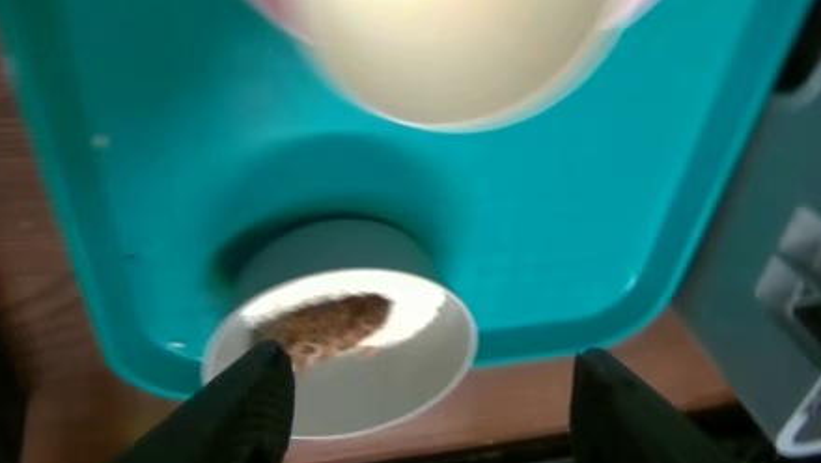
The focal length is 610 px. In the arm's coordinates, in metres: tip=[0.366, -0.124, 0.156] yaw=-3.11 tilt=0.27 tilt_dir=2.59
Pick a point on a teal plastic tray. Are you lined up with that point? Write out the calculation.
Teal plastic tray: pixel (202, 144)
Spot straight below the gripper: (335, 4)
Gap right in the picture ≈ -0.059 m
Gap up in the picture ≈ -0.055 m
Picture right, in the arm's axes = (cos(yaw), sin(yaw)) = (cos(-3.11), sin(-3.11)) = (-1.000, -0.032)
Picture up, in the arm's axes = (-sin(yaw), cos(yaw)) = (0.032, -1.000)
Move = gap right × picture right + gap up × picture up = -0.059 × (-1.000, -0.032) + (-0.055) × (0.032, -1.000) = (0.057, 0.057) m
Goal = tip + move = (0.366, -0.124) + (0.057, 0.057) = (0.423, -0.067) m
Length of the move = √(0.057² + 0.057²) = 0.081 m
Lined up (within 0.02 m)? 0.081 ≥ 0.02, so no
